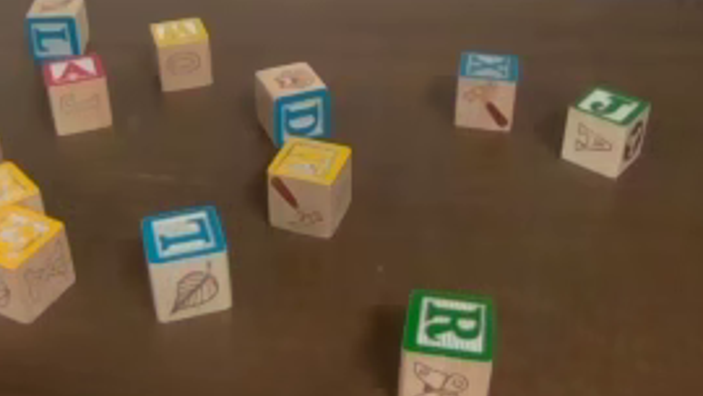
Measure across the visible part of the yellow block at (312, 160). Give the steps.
Real span ≈ 3.2 cm
Endpoints: (276, 155), (346, 166)
Span in pixels = √((346 - 276)² + (166 - 155)²) = 71 px
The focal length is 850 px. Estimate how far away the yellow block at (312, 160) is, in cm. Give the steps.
Depth = focal length · real span / span in pixels = 850 · 3.2 / 71 = 38.3 cm
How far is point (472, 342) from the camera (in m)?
0.286
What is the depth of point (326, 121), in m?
0.451
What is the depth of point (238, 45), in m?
0.554
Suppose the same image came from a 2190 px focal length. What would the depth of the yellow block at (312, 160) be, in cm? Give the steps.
Depth = focal length · real span / span in pixels = 2190 · 3.2 / 71 = 98.7 cm
